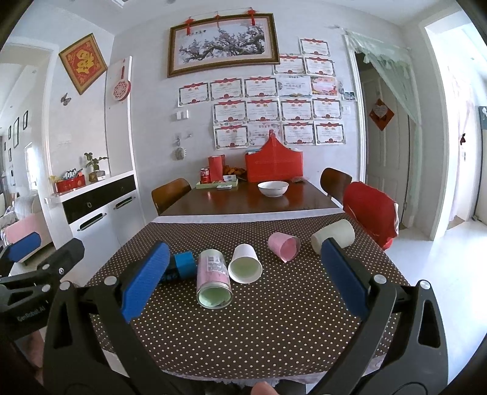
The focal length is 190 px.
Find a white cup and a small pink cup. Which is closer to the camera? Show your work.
White cup: at (244, 264), depth: about 38.8 cm
Small pink cup: at (284, 246), depth: about 45.4 cm
Depths: 38.8 < 45.4
Answer: white cup
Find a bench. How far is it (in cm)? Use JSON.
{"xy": [274, 334], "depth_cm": 24.4}
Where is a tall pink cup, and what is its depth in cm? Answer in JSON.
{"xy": [212, 279], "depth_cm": 31.7}
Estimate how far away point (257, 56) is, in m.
1.294
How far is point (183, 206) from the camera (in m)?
0.951
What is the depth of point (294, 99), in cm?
138.5
